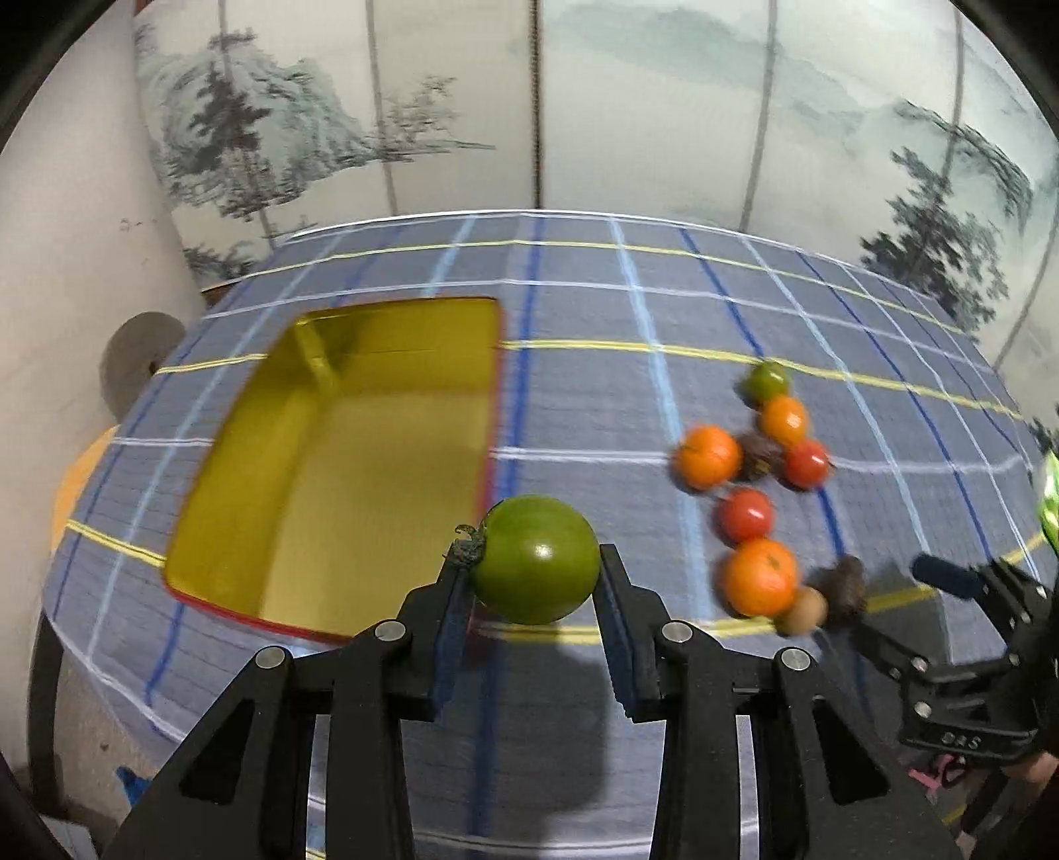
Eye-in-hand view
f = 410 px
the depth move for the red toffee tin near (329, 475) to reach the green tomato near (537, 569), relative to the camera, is closer
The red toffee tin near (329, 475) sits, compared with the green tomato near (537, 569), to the left in the photo.
